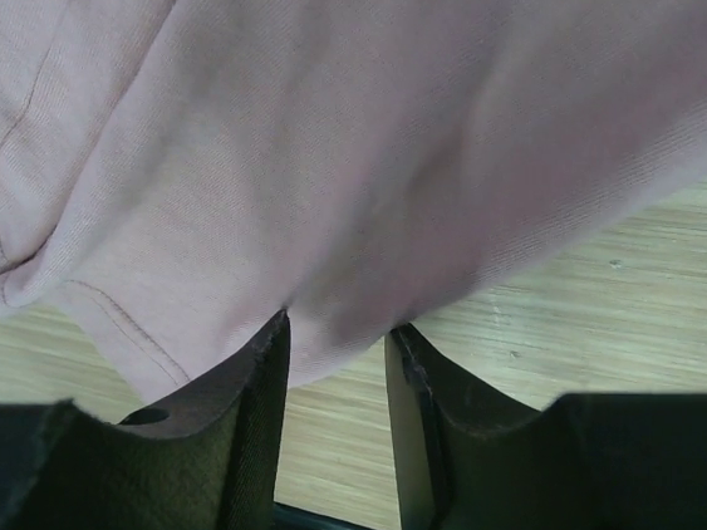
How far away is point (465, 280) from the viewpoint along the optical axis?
0.424 feet

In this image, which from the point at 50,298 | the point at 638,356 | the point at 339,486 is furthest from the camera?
the point at 339,486

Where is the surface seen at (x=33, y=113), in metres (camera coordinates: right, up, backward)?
(-0.094, 0.044, -0.143)

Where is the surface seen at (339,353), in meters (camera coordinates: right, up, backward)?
(-0.005, -0.029, -0.162)

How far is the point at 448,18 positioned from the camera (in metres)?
0.094

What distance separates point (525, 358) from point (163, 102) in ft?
0.403

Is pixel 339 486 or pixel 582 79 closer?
pixel 582 79

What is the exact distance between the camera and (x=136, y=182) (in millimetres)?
145

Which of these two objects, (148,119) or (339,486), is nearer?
(148,119)

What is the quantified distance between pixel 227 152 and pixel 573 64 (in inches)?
3.30

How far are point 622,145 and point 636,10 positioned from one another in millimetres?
24

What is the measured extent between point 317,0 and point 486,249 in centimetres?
6.7

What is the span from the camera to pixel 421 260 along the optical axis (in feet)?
0.432

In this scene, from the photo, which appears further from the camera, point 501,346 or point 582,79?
point 501,346

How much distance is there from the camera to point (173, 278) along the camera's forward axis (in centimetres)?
17.0

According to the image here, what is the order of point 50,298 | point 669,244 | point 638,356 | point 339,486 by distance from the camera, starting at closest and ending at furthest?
1. point 669,244
2. point 638,356
3. point 50,298
4. point 339,486

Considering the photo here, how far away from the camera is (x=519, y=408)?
80 mm

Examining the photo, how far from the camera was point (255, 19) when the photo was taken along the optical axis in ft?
0.339

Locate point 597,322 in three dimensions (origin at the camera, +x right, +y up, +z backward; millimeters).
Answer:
(65, -15, -131)

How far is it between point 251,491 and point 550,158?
8.8 centimetres

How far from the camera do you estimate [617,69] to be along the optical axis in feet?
0.298

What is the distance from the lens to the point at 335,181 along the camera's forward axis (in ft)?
0.411

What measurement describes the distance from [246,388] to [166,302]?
0.103m
